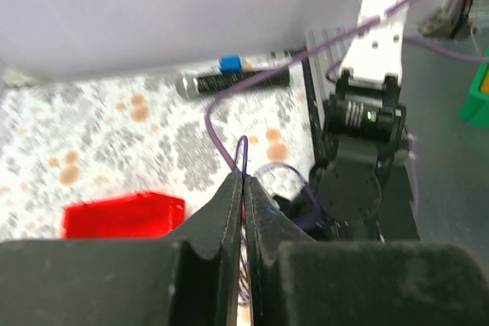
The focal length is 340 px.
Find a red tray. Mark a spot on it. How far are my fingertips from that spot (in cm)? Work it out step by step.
Where the fingertips would meet: at (243, 182), depth ≈ 14.9 cm
Red tray: at (142, 215), depth ≈ 56.0 cm
Forward = object depth − fingertip depth = 56.0 − 14.9 = 41.1 cm
Right of the fingertips ≈ -17.3 cm
Down from the fingertips ≈ 10.5 cm
Distance = √(forward² + right² + down²) = √(41.1² + (-17.3)² + 10.5²) = 45.8 cm
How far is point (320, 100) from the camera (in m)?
0.652
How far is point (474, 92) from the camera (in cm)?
52.5
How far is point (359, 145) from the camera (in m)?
0.326
